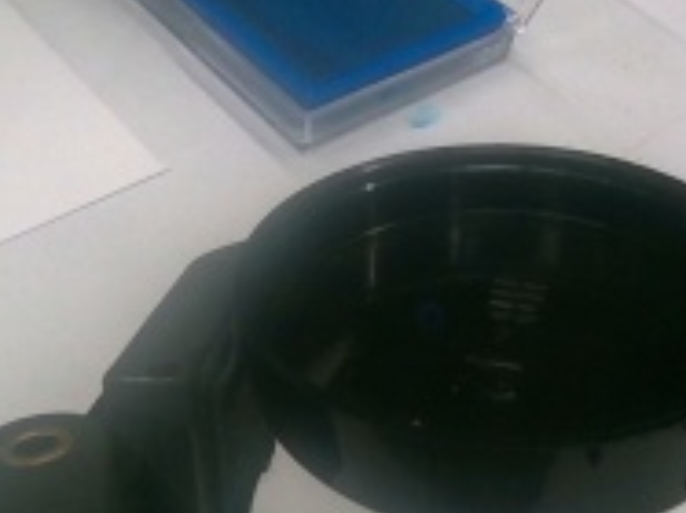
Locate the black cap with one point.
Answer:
(508, 335)

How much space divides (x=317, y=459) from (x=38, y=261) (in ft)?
0.421

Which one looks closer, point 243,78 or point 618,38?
point 243,78

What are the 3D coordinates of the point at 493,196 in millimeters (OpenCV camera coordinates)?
(22, -9, 116)

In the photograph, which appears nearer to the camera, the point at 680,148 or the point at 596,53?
the point at 680,148

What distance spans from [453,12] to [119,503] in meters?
0.214

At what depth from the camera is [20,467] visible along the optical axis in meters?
0.067

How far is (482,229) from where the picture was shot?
11.8 centimetres

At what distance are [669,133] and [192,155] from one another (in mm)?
148

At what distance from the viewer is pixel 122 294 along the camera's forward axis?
185mm

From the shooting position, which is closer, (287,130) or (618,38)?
(287,130)

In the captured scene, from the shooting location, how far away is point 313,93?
0.216 meters

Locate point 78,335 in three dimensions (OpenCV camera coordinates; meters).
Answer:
(-0.056, 0.017, 0.177)

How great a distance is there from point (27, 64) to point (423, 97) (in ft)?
0.369

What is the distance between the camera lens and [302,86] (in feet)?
0.711

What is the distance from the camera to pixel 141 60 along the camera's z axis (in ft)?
0.784

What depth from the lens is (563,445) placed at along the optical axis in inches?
2.62

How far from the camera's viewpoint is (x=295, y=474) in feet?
0.527
